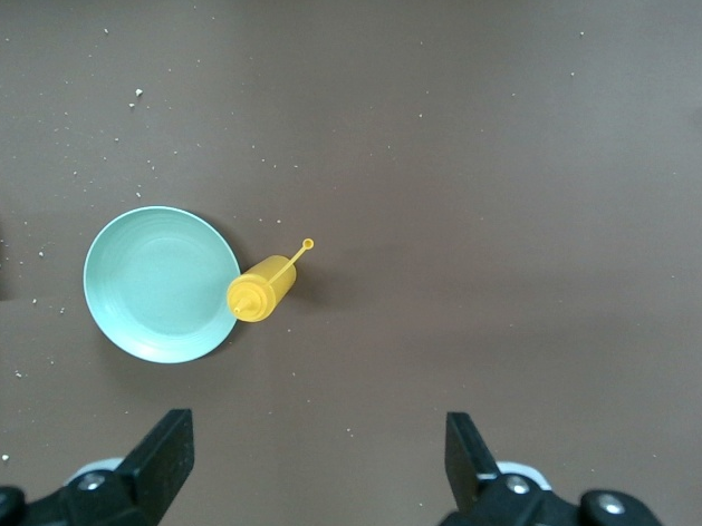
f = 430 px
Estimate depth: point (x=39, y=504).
About 4.1 inches.

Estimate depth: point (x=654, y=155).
About 20.6 inches.

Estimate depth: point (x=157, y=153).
About 21.0 inches.

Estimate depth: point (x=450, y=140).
About 20.7 inches.

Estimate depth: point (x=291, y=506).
About 23.8 inches.

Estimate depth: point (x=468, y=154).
About 20.8 inches.

